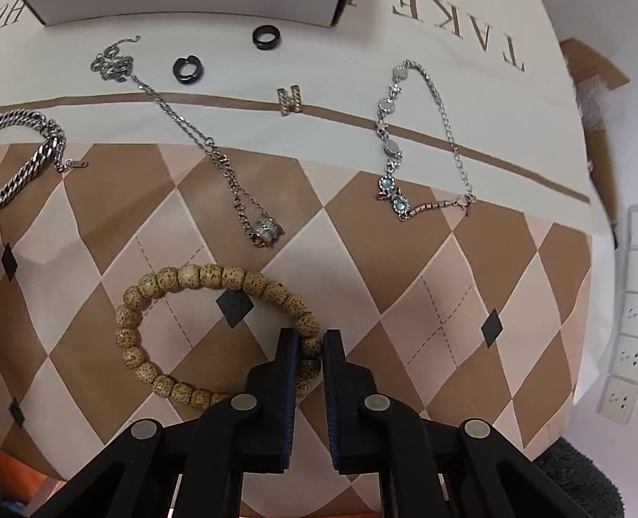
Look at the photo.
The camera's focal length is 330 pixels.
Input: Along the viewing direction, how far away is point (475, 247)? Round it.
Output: Approx. 14 cm
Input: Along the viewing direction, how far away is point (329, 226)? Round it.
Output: Approx. 13 cm
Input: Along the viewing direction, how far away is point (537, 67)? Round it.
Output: Approx. 15 cm
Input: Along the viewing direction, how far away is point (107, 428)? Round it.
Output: Approx. 11 cm
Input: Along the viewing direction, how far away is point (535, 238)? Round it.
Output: Approx. 15 cm
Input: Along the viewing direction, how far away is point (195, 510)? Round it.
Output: Approx. 4 cm
